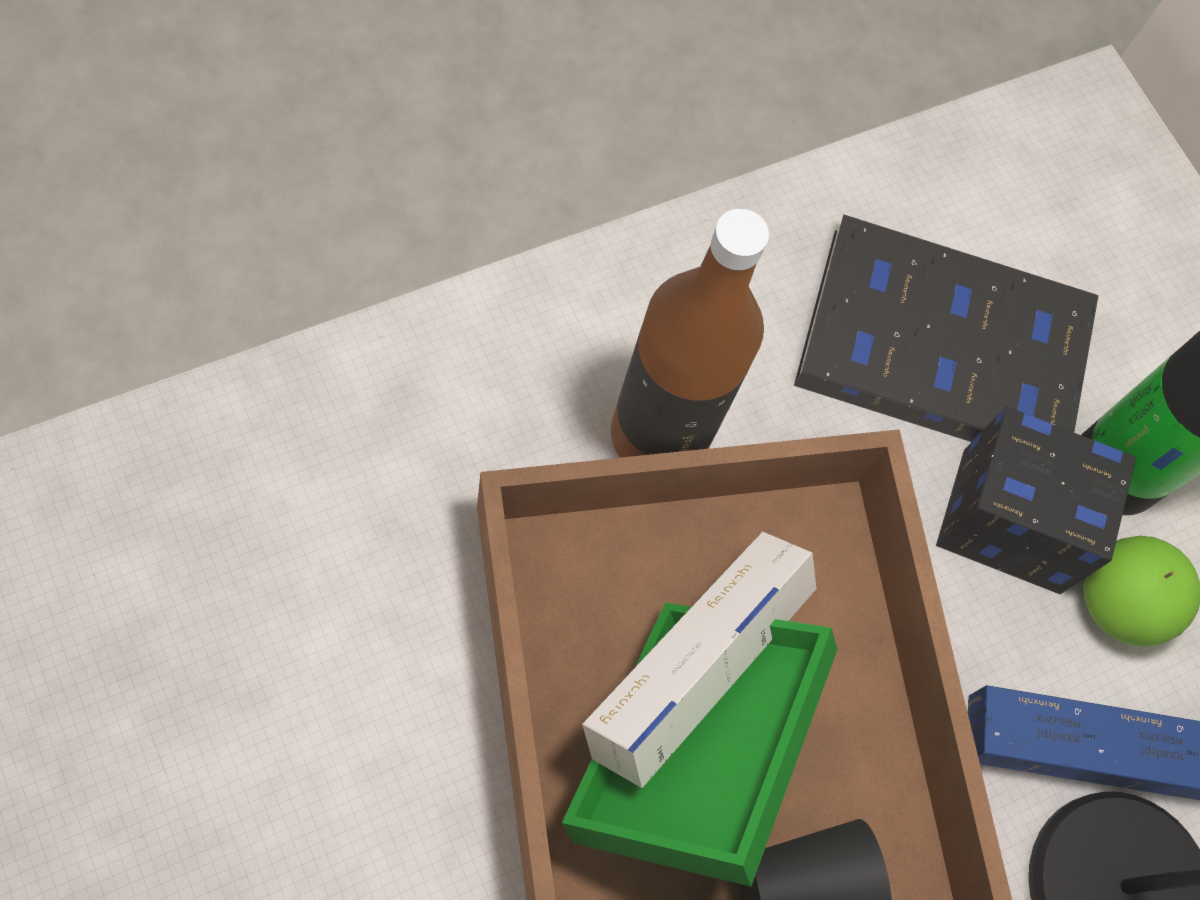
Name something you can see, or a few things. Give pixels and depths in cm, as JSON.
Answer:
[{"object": "book", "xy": [943, 334], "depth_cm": 111.2}, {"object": "tray", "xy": [715, 766], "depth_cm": 92.6}]

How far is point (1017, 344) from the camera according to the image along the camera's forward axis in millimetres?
1116

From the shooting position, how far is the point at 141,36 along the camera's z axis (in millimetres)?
1949

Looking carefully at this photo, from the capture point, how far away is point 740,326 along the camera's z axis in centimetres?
87.5

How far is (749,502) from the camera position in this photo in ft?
3.502

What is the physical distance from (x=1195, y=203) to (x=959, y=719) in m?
0.539

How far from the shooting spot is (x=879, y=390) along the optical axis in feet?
3.569

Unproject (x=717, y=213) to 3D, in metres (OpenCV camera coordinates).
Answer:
(0.095, -0.191, 1.158)

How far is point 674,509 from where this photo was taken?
3.473 ft

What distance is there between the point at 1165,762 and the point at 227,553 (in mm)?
670

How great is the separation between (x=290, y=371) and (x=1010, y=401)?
0.545 meters

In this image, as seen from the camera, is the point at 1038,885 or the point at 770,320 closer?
the point at 1038,885

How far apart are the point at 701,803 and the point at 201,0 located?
149.6 cm

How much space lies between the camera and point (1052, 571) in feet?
3.413

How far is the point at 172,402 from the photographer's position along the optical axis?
1048 mm

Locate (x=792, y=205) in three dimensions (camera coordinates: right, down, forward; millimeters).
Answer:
(157, -199, 1169)

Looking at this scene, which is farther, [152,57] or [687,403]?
[152,57]
